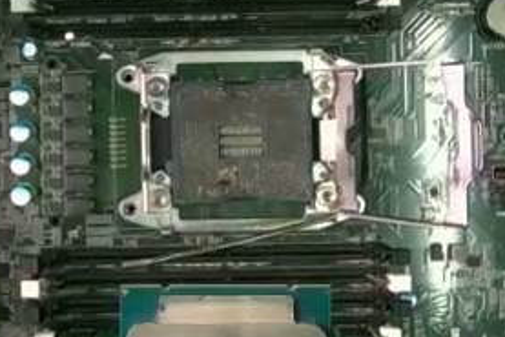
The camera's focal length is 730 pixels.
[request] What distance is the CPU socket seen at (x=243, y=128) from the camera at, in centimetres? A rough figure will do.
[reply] 30
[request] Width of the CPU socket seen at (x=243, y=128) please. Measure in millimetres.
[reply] 85
